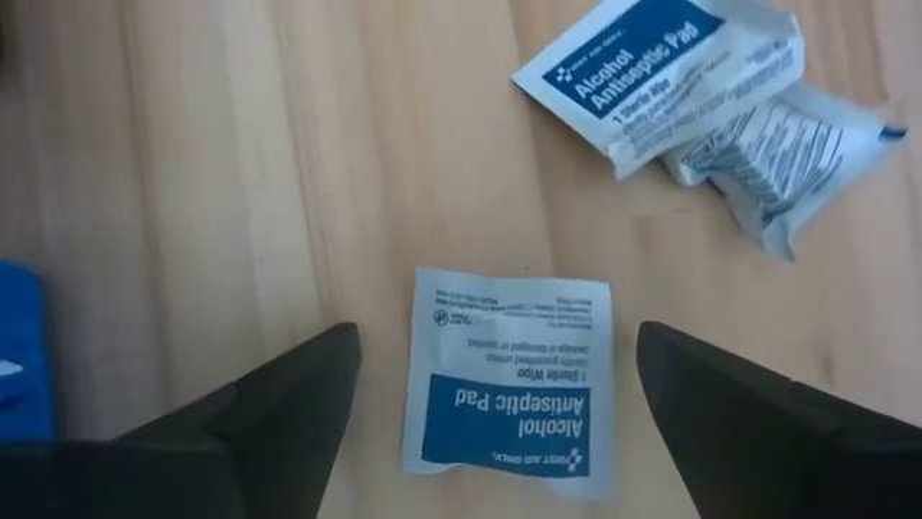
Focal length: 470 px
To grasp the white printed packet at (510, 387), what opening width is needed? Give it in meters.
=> Maybe 0.048m.
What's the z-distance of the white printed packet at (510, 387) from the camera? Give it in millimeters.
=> Maybe 107mm.
